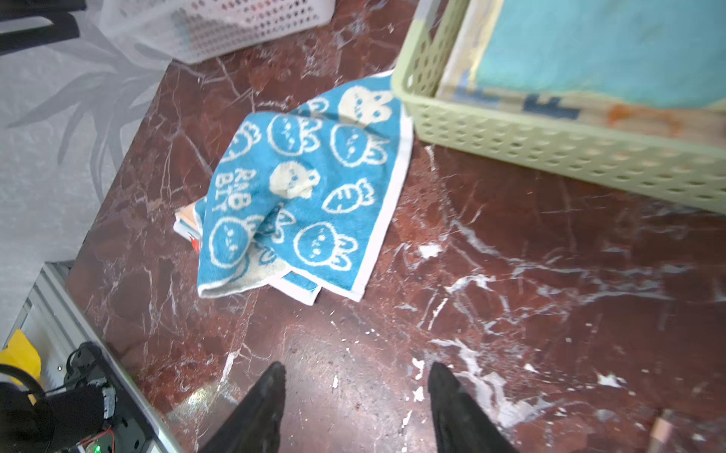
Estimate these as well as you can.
<question>How far away is the green basket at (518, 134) from the hand's fingertips, in inches?</question>
<answer>7.6 in</answer>
<question>State whether the blue towel at (296, 208) appears left or right of the gripper.</question>
<answer>Left</answer>
<question>Question for the scene: gripper goes 4.5 in ahead in its facing direction — is the blue towel at (296, 208) still beyond it?</question>
<answer>Yes</answer>
